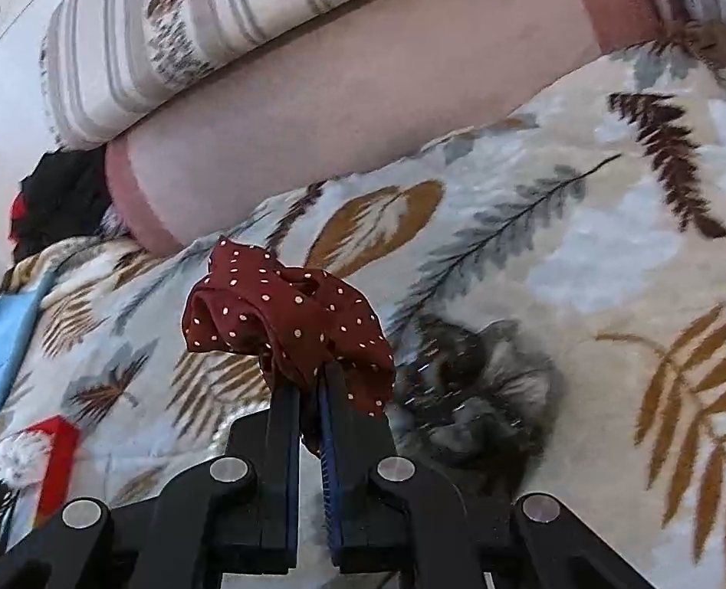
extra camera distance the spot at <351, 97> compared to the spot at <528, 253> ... 7.3 inches
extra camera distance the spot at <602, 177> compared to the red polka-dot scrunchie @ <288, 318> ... 8.3 inches
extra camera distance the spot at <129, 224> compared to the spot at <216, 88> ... 5.7 inches
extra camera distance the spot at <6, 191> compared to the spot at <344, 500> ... 35.0 inches
